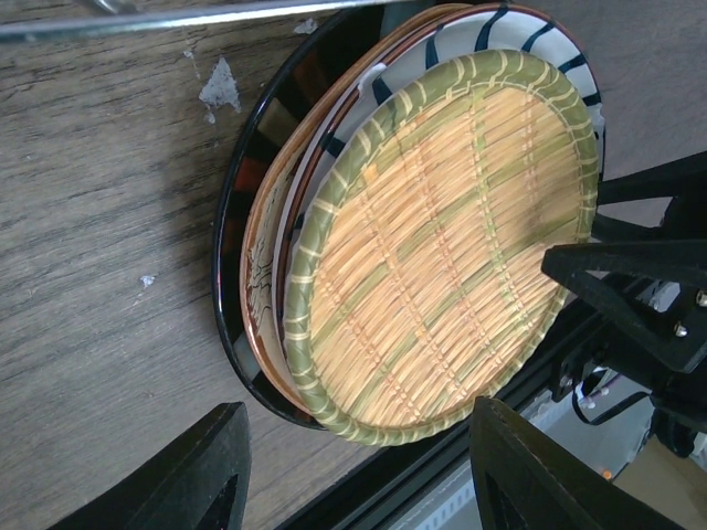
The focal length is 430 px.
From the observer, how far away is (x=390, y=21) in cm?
15.6

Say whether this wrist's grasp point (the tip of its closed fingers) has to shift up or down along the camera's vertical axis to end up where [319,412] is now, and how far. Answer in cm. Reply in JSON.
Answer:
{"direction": "down", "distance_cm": 2.1}

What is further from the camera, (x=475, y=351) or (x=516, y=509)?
(x=475, y=351)

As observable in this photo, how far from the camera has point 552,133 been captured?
190 mm

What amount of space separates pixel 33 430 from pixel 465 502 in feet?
1.313

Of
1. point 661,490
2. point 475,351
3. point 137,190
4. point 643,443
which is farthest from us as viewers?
point 661,490

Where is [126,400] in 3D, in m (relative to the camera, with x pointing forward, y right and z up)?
(0.181, -0.098, -0.056)

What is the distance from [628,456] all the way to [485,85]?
95.9 cm

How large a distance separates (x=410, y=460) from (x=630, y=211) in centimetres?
31.2

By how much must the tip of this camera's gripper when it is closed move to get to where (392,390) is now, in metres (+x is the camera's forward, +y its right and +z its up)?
(0.106, 0.016, -0.022)

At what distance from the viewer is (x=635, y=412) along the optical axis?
0.746 metres

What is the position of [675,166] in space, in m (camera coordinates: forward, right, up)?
(0.208, 0.155, 0.050)

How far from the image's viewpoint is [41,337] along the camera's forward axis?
0.153m

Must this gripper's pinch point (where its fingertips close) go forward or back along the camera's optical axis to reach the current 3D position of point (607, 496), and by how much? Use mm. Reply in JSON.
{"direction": "back", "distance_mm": 41}

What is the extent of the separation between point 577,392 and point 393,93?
47.8 centimetres

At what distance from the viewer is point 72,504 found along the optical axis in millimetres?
184

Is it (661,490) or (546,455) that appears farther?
(661,490)

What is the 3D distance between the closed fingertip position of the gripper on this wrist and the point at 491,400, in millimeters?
29

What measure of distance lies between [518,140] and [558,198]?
48 mm

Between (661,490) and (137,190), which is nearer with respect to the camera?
(137,190)

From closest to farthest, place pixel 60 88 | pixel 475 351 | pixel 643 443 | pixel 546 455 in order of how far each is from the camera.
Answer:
pixel 546 455
pixel 60 88
pixel 475 351
pixel 643 443

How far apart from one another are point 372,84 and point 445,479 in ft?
1.192

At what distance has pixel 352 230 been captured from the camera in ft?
0.498

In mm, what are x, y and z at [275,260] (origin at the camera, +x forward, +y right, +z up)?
(147, -28, 3)

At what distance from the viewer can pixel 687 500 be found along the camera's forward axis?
2817mm

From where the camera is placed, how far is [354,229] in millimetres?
152

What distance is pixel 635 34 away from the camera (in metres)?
0.305
